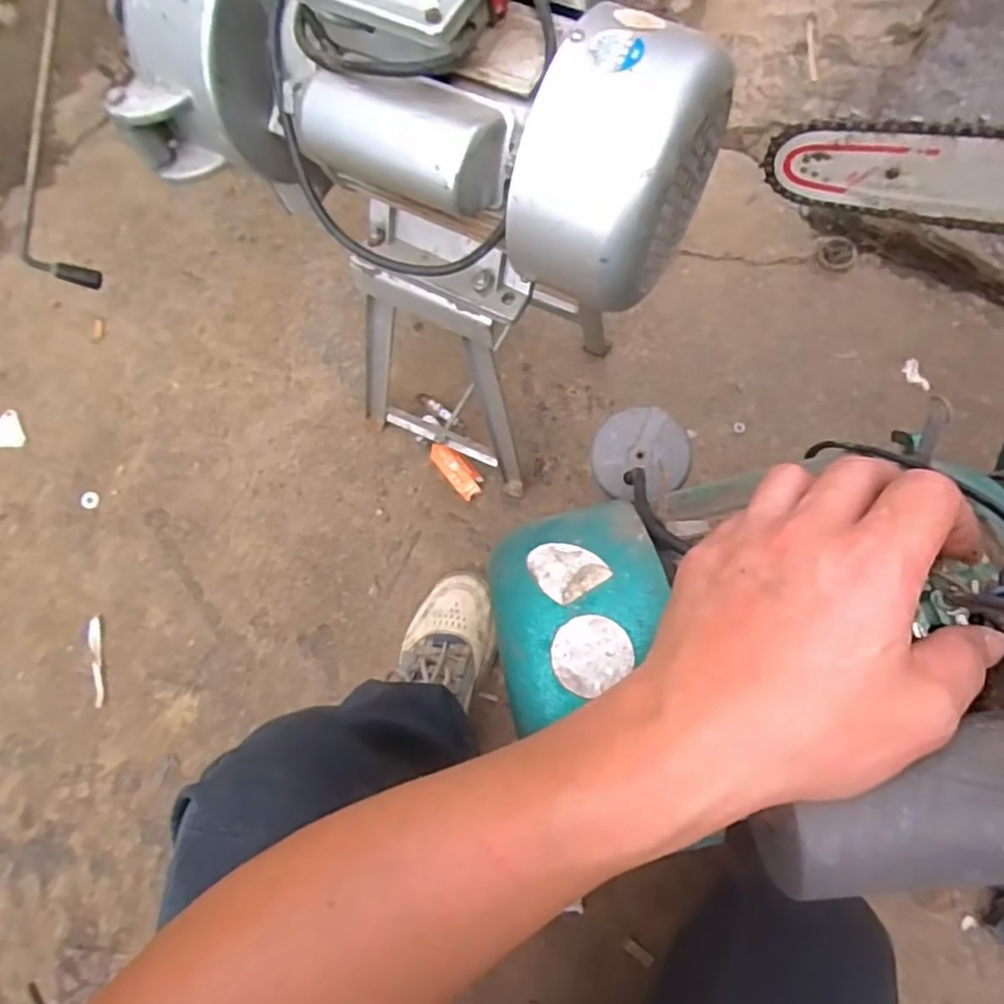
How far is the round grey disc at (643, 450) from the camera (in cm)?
35.8
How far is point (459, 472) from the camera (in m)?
0.82
